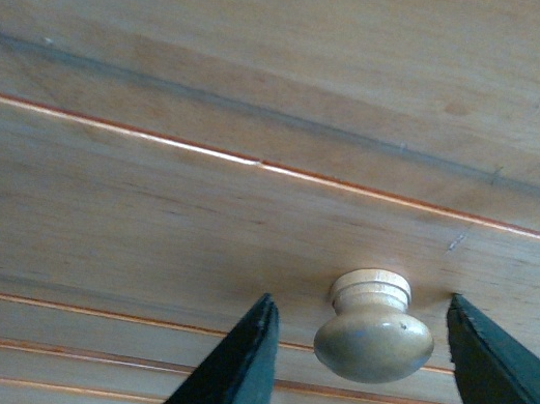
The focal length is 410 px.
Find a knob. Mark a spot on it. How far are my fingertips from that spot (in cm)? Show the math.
Where the fingertips would meet: at (352, 303), depth ≈ 10.0 cm
Knob: at (373, 343), depth ≈ 8.2 cm
Forward = object depth - fingertip depth = 8.2 - 10.0 = -1.8 cm
Right of the fingertips ≈ 0.3 cm
Down from the fingertips ≈ 0.4 cm
Total distance = sqrt(forward^2 + right^2 + down^2) = sqrt((-1.8)^2 + 0.3^2 + 0.4^2) = 1.9 cm
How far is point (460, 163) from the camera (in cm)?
6.7
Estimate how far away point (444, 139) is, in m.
0.06
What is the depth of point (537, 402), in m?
0.07
